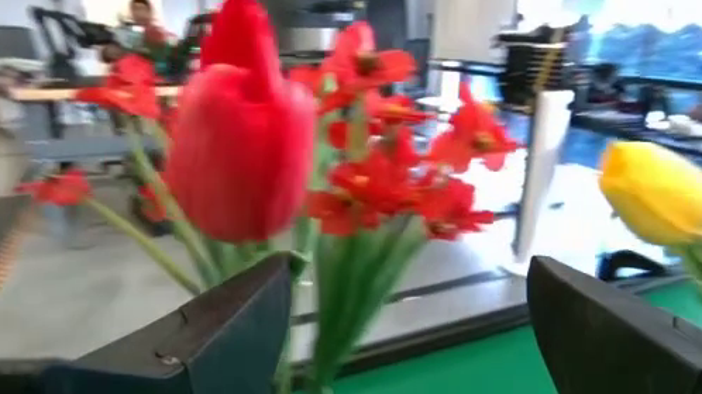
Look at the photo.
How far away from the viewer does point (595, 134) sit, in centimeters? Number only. 219.0
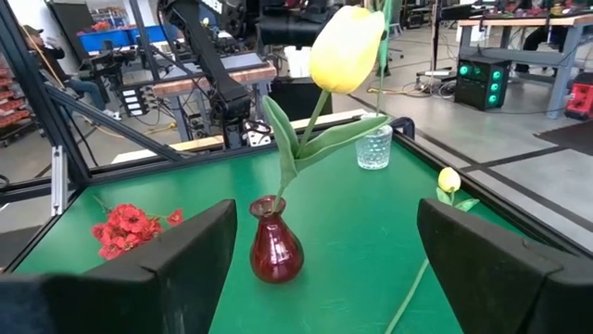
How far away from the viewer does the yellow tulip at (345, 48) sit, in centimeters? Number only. 15.7
